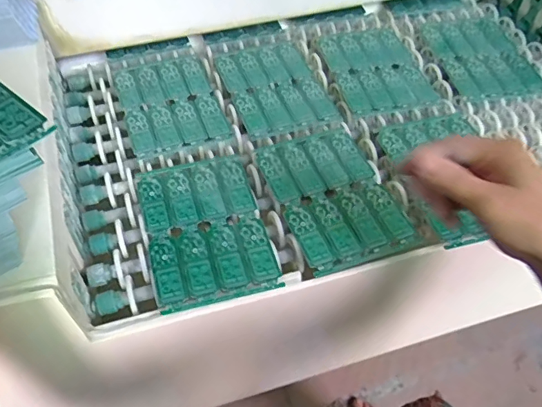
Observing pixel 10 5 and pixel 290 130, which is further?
pixel 290 130

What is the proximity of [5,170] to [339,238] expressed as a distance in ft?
1.05

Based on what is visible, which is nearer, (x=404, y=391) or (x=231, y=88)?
(x=231, y=88)

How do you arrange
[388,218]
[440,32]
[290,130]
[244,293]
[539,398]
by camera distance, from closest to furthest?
[244,293] < [388,218] < [290,130] < [440,32] < [539,398]

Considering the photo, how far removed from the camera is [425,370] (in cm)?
140.1

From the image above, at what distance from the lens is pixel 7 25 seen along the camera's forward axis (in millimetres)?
500

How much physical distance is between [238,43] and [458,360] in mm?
1132

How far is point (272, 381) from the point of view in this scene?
0.72 m

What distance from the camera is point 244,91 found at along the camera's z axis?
2.088 ft

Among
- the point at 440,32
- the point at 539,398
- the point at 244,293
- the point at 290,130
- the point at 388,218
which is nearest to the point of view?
the point at 244,293

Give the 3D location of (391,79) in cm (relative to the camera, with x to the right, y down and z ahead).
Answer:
(16.1, -16.6, 66.6)

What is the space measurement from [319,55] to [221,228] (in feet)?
1.11

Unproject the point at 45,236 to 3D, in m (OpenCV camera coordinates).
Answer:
(-0.178, 0.026, 0.367)

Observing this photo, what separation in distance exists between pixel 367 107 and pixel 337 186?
0.14m

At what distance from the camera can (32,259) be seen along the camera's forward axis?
0.35 metres

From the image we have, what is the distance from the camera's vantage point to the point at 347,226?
505mm

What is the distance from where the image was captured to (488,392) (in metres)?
1.38

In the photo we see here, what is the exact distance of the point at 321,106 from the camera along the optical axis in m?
0.62

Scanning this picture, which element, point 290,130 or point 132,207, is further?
point 290,130

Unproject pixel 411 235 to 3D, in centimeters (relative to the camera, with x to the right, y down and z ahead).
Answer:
(14.2, 3.3, 50.5)

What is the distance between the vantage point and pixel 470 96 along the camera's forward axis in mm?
658

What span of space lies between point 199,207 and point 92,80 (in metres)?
0.29

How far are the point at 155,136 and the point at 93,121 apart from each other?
0.352 feet
